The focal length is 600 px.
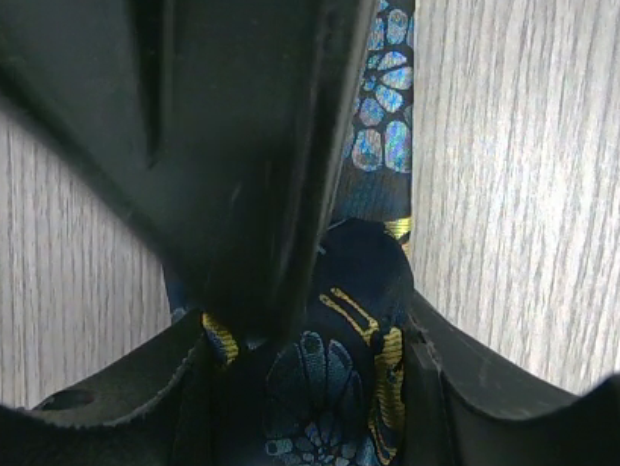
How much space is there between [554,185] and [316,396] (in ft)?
0.26

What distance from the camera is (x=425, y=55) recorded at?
5.52 inches

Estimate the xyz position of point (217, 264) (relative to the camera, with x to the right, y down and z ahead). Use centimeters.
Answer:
(-1.3, 0.4, 8.5)

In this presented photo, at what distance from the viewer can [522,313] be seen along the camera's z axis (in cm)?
15.0

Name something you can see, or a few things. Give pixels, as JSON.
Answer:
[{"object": "tie", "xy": [384, 131]}]

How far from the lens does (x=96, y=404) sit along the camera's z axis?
7.2cm

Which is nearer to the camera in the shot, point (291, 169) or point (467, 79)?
point (291, 169)

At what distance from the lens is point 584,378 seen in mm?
152

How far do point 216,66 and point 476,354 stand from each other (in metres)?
0.06

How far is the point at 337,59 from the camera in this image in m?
0.06

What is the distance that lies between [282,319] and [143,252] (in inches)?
2.98

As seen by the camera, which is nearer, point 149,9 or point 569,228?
point 149,9

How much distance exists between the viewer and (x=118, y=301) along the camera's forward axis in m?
0.16

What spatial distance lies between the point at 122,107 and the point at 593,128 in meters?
0.11

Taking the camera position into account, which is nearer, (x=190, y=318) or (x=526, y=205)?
(x=190, y=318)

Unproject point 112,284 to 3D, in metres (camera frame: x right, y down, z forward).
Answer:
(-0.051, 0.013, 0.157)

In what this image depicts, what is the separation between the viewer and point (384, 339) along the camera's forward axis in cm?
11.3

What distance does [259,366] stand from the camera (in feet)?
0.36
